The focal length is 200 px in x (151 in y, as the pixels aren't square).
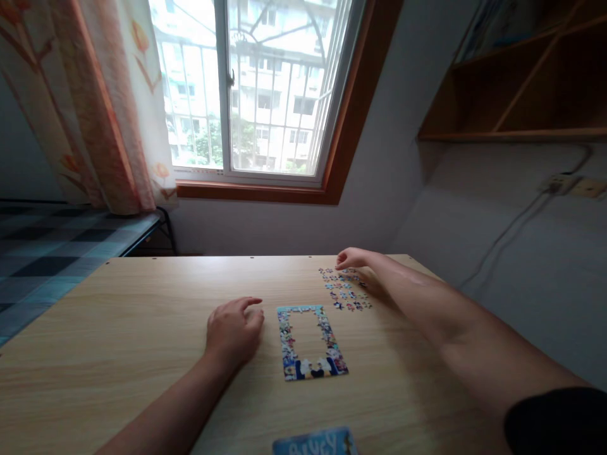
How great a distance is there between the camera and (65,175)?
2.665 feet

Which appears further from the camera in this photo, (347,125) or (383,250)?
(383,250)

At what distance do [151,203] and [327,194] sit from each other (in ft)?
3.054

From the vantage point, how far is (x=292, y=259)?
613 millimetres

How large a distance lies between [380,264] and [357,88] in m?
1.078

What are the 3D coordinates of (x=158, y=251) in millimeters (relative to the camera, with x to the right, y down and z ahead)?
(-865, 187, 1152)

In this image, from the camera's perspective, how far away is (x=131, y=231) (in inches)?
32.81

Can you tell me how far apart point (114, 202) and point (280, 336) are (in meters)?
1.014

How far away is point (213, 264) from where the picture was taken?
21.09 inches

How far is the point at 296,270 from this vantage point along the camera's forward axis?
55.8 cm

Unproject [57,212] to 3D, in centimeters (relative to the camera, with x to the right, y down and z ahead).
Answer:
(-108.5, -8.5, 83.3)

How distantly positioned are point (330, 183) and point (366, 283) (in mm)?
848

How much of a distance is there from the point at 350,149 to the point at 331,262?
34.00 inches

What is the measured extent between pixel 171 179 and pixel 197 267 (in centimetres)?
78.7

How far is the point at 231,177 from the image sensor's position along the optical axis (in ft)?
3.843

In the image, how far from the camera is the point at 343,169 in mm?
1154

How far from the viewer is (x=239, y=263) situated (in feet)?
1.830

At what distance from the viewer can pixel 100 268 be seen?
1.496 feet

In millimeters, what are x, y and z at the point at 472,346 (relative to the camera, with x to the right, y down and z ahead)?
(169, 159, 211)

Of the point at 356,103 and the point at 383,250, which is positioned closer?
the point at 356,103
